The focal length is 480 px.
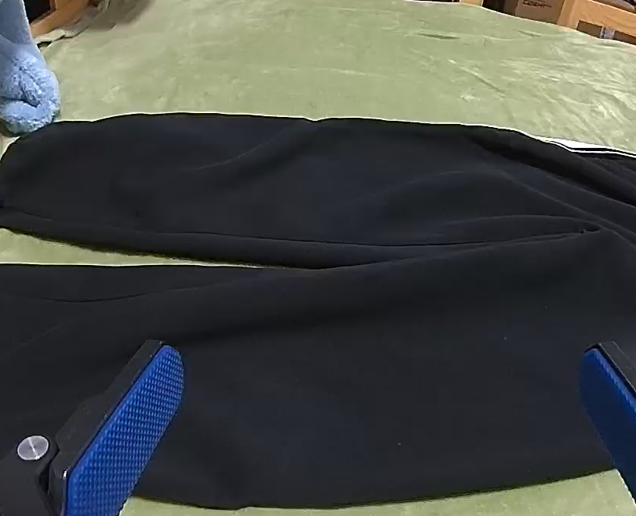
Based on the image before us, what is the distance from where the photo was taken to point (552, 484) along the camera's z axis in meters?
0.288

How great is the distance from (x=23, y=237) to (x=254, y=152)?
268 mm

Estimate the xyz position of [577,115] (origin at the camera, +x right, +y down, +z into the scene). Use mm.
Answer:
(431, -234, 688)

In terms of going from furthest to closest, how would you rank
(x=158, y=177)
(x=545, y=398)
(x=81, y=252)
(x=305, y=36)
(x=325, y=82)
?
(x=305, y=36)
(x=325, y=82)
(x=158, y=177)
(x=81, y=252)
(x=545, y=398)

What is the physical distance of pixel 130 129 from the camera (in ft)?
1.624

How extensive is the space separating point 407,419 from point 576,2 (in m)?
1.129

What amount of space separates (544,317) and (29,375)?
1.406 ft

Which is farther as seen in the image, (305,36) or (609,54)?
(609,54)

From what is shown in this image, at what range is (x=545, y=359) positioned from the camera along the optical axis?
35.9 centimetres

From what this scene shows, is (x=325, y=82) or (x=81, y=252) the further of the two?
(x=325, y=82)

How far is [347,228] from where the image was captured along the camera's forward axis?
45.3 centimetres

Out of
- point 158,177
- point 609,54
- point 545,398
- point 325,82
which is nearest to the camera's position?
point 545,398

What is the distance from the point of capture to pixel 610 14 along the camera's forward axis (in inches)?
37.70

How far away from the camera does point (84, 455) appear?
0.247 feet

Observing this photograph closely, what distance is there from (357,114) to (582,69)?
0.579 m

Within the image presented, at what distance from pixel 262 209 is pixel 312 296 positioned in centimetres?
12.8

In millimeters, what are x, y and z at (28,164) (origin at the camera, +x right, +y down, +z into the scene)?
(-312, -89, 434)

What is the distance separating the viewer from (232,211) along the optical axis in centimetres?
45.7

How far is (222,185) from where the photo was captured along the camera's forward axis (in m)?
0.481

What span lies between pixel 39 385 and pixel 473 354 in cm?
34.0

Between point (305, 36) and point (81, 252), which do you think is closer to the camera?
point (81, 252)

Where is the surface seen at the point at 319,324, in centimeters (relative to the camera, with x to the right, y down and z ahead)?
(0.1, 5.2, 37.0)

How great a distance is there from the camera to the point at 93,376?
32.3 cm
